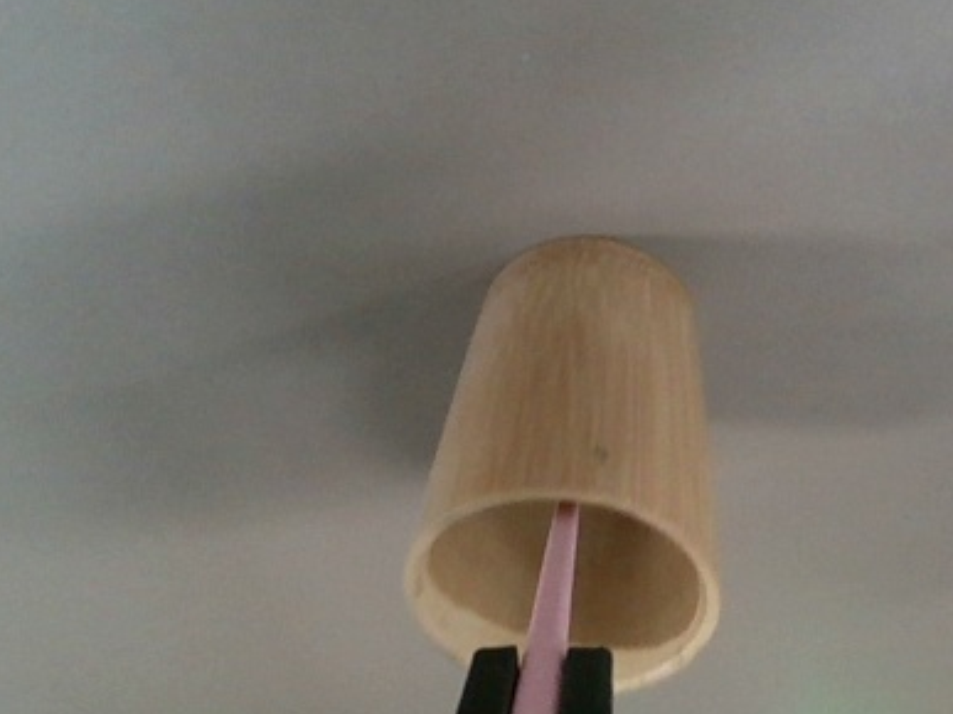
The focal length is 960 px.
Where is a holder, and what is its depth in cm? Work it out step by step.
Location: (579, 395)
Opposite edges: (444, 431), (710, 480)
Span in the image = sqrt((710 - 444)^2 + (480 - 431)^2) = 270 px
Actual span: about 7.9 cm
Distance from the camera = focal length * actual span / span in the image = 960 * 7.9 / 270 = 28.1 cm
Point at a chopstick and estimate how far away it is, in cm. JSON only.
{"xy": [557, 579], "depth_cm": 19.0}
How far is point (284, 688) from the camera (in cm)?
48.8
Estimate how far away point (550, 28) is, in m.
0.29
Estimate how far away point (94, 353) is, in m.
0.37
